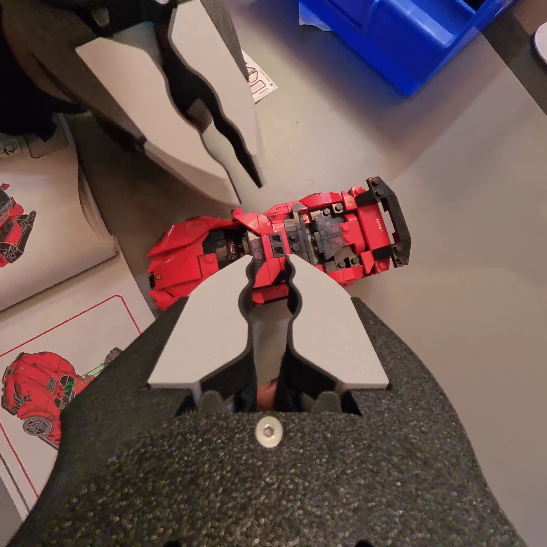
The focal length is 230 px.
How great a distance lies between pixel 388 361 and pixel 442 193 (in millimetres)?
205

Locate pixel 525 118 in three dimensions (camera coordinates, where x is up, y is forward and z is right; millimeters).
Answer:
(152, 225, 247)

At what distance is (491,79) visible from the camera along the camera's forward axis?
9.05 inches

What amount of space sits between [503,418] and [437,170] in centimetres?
21.2

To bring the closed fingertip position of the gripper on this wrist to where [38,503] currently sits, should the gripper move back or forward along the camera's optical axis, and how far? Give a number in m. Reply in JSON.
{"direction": "back", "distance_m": 0.101}

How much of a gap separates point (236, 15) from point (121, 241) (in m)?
0.242

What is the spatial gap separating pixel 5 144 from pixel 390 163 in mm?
319

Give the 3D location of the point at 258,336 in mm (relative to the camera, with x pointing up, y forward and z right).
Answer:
(-49, 177, -11)

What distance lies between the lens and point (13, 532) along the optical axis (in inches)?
5.72

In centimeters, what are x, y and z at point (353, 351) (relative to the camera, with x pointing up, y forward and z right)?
(-2.5, 7.3, 2.6)

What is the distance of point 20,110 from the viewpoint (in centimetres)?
16.1

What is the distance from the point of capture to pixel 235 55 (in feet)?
0.414

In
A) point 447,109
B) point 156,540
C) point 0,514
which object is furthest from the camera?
point 447,109

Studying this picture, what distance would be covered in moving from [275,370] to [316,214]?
0.120m

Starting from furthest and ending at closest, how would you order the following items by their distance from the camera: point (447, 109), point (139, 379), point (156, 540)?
point (447, 109)
point (139, 379)
point (156, 540)

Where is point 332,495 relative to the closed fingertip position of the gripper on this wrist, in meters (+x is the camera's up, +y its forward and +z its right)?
(-0.049, -0.103, 0.012)

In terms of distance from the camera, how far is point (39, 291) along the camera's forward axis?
0.160 meters

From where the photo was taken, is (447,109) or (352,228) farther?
(447,109)

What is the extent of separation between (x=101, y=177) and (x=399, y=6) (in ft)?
0.831

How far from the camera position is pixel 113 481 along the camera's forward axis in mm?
43

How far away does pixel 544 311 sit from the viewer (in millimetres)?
195

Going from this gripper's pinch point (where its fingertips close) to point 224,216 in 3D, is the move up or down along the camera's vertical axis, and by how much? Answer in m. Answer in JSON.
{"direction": "up", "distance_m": 0.038}

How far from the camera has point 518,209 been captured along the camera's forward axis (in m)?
0.209

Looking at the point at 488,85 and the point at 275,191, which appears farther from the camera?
the point at 488,85

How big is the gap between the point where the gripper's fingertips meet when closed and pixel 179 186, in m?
0.110

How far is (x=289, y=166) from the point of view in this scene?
0.201m

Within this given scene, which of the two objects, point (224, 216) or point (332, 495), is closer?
point (332, 495)
